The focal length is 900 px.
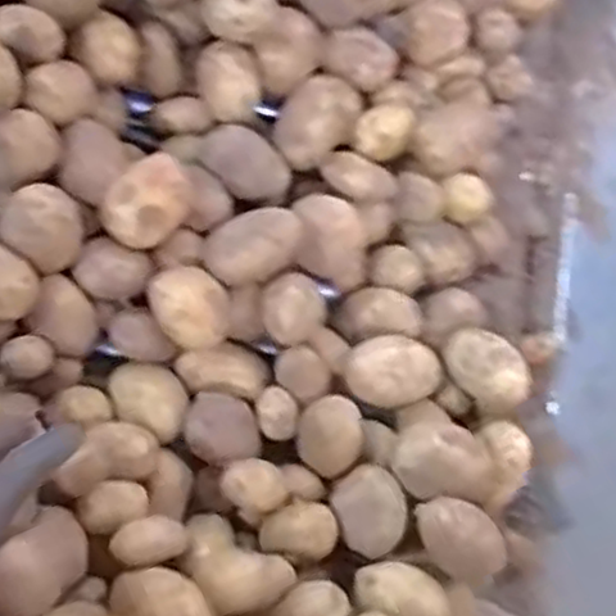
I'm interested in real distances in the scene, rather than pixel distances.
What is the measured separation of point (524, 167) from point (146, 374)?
1.119 feet

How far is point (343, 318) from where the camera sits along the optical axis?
58.8cm

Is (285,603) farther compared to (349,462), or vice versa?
(349,462)

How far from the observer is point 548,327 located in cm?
67.0

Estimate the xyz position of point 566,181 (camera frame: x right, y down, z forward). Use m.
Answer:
(0.203, -0.099, 0.723)

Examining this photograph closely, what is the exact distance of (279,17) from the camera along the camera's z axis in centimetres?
60.4

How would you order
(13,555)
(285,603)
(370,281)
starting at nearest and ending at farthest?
(13,555)
(285,603)
(370,281)

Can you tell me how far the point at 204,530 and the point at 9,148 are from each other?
0.825 ft

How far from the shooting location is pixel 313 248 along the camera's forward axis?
1.877ft

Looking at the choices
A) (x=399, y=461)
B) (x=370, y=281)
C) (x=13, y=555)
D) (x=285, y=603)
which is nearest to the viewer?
(x=13, y=555)

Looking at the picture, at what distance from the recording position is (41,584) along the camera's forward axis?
1.408 feet

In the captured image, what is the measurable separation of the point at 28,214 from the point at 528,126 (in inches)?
15.58

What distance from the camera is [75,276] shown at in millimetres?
534

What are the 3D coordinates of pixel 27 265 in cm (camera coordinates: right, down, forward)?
(-16.3, -2.5, 52.1)

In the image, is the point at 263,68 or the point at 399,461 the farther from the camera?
the point at 263,68

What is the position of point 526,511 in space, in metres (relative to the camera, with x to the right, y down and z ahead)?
(0.147, 0.137, 0.607)

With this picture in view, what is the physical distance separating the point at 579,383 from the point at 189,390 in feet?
1.044

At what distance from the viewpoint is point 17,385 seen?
530 mm

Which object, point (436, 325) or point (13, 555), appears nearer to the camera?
point (13, 555)

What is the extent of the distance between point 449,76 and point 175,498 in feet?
1.241

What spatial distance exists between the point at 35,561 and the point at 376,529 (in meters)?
0.189

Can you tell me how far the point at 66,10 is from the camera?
0.574m

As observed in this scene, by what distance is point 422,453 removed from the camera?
530 mm
